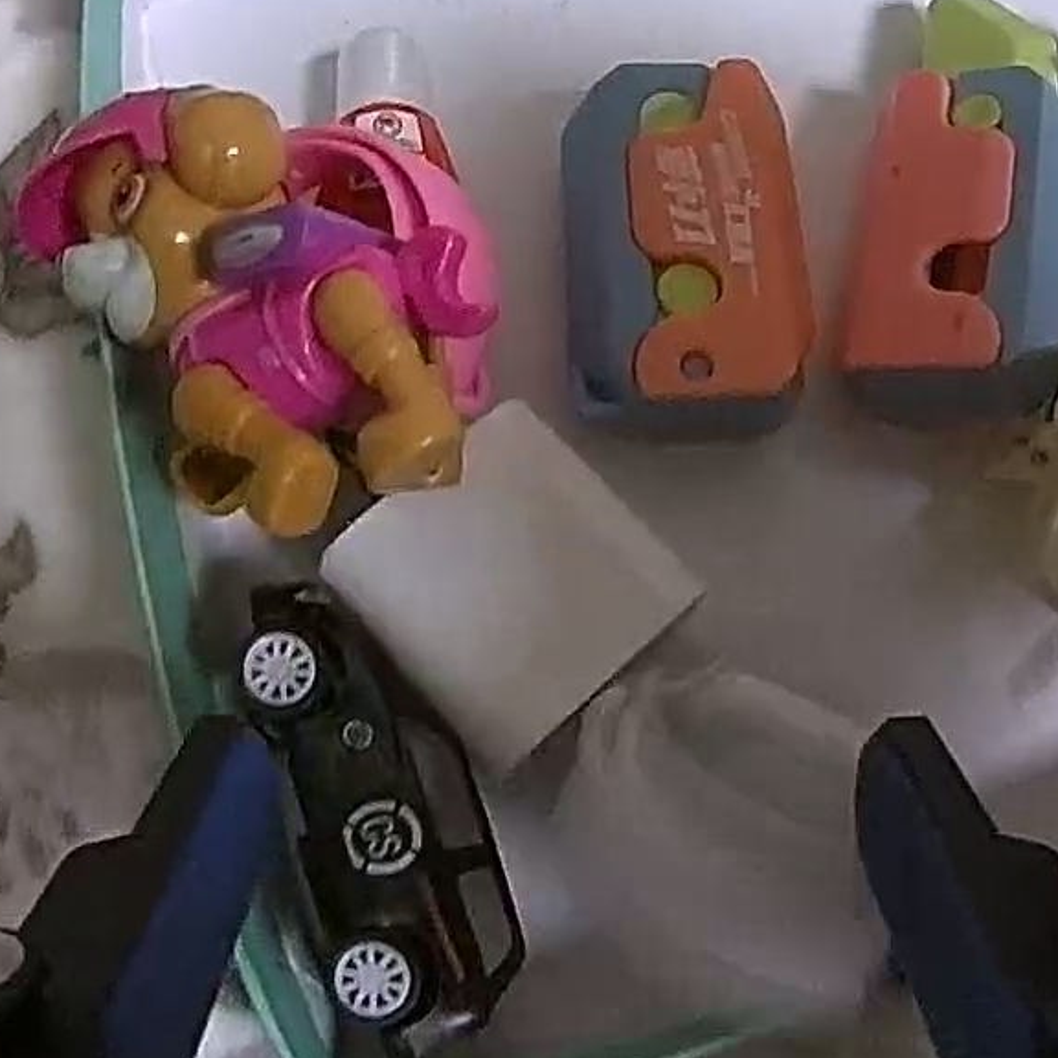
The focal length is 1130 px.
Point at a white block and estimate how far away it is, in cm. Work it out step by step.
Position in the image: (515, 592)
Edges: (405, 671), (612, 491)
Size in pixels = sqrt((612 - 405)^2 + (671 - 491)^2) = 274 px
Actual size ≈ 4.0 cm
Depth = focal length * actual size / size in pixels = 1130 * 4.0 / 274 = 16.5 cm
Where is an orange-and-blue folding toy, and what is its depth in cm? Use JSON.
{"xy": [689, 270], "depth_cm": 18.6}
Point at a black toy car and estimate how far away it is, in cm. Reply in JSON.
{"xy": [377, 821], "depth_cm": 14.3}
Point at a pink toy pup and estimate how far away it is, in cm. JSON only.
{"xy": [267, 270], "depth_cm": 13.8}
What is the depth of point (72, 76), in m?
0.23
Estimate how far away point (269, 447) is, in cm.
13.5
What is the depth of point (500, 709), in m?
0.15
